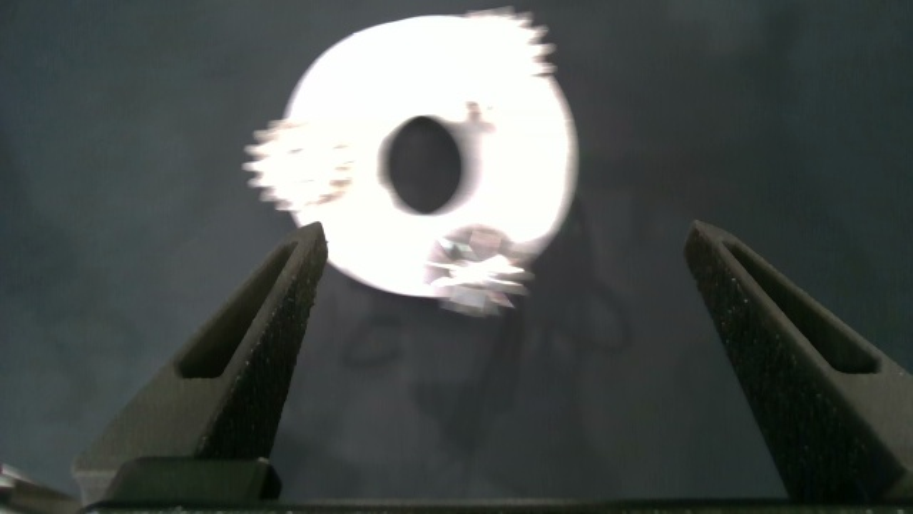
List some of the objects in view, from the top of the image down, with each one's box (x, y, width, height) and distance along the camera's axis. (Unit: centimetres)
- white plastic gear: [465, 7, 90, 69]; 22.2 cm
- white plastic disc: [285, 14, 291, 283]; 22.6 cm
- white plastic gear: [244, 120, 111, 91]; 23.4 cm

